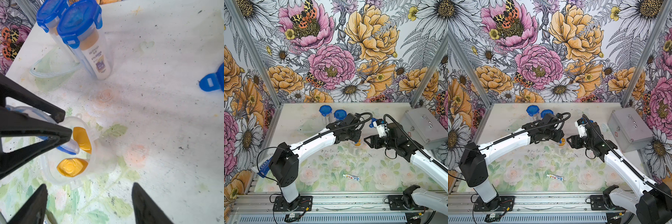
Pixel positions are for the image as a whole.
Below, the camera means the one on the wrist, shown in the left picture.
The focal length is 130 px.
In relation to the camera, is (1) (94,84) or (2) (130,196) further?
(1) (94,84)

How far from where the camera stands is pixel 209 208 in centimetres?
21.3

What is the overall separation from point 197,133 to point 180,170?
2.66 inches

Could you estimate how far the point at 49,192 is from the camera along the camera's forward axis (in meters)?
0.272

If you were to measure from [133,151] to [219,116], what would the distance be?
153 mm

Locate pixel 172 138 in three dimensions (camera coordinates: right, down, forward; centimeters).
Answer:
(10.9, 4.7, 25.8)

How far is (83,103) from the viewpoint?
1.112ft

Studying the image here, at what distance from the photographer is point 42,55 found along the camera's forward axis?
0.482 meters

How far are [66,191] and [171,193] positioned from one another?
0.209 meters

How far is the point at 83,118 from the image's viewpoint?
1.057 feet

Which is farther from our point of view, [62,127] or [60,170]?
[60,170]

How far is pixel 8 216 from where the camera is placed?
27.6cm

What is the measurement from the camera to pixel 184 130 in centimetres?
25.9

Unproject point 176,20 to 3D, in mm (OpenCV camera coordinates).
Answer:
(153, -209, 354)

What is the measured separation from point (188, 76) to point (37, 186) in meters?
0.420

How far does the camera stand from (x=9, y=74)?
0.511 metres

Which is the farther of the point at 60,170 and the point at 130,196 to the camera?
the point at 130,196
